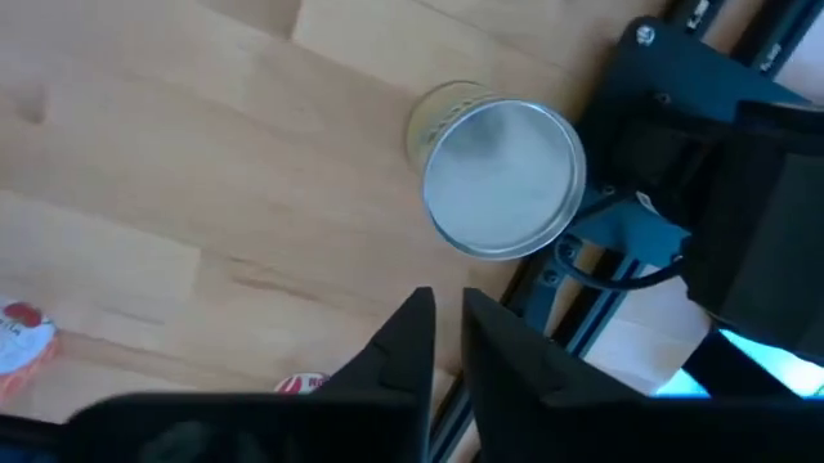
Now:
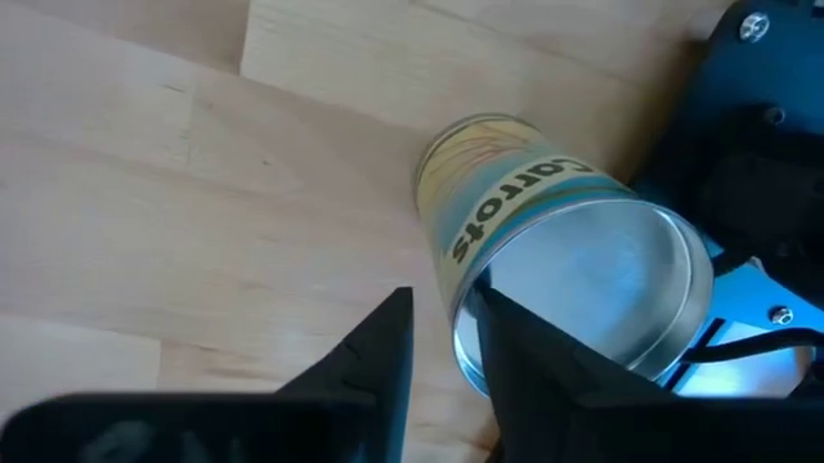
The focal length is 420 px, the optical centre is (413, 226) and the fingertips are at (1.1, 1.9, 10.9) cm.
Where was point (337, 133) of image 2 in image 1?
[353, 89]
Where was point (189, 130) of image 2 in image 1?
[249, 81]
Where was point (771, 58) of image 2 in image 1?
[658, 58]
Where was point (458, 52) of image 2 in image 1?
[444, 36]
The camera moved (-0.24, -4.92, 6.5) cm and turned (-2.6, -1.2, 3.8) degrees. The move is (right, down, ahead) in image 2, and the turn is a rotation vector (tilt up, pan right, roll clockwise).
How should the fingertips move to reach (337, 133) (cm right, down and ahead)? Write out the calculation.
Match in image 1: (353, 89)
Lens distortion: small
Without the rotation = (353, 89) rotated by (2.6, 1.2, -3.8) degrees = (351, 72)
Parallax in y = 72 − 133 = -61 px
Pixels from centre = 72 − 226 = -154 px
Depth = (focal length × move down − pixels from centre × move ahead) / parallax = (420 × (-4.92) − (-154) × 6.5) / (-61) = (-2066.4 − (-1001)) / (-61) = -1065.4 / (-61) = 17.5 cm
Right of the camera = (x − centre x) × depth / focal length = (337 − 413) × 17.5 / 420 = -3.2 cm
Down from the camera = (y − centre y) × depth / focal length = (133 − 226) × 17.5 / 420 = -3.9 cm
Offset = (right, down, depth) − fingertips = (-3.2, -3.9, 17.5) − (1.1, 1.9, 10.9) = (-4.3, -5.8, 6.6) cm
If I closed now, would that point be between the fingertips? no
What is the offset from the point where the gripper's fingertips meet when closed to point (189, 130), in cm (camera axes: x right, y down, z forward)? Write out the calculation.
Match in image 1: (249, 81)
Lens distortion: small
Without the rotation = (249, 81) rotated by (2.6, 1.2, -3.8) degrees = (247, 72)
Parallax in x = 247 − 189 = 58 px
Pixels from centre = 247 − 413 = -166 px
Depth = (focal length × move right − pixels from centre × move ahead) / parallax = (420 × (-0.24) − (-166) × 6.5) / 58 = (-100.8 − (-1079)) / 58 = 978.2 / 58 = 16.9 cm
Right of the camera = (x − centre x) × depth / focal length = (189 − 413) × 16.9 / 420 = -9.0 cm
Down from the camera = (y − centre y) × depth / focal length = (130 − 226) × 16.9 / 420 = -3.9 cm
Offset = (right, down, depth) − fingertips = (-9.0, -3.9, 16.9) − (1.1, 1.9, 10.9) = (-10.1, -5.8, 6.0) cm
If I closed now, would that point be between the fingertips? no
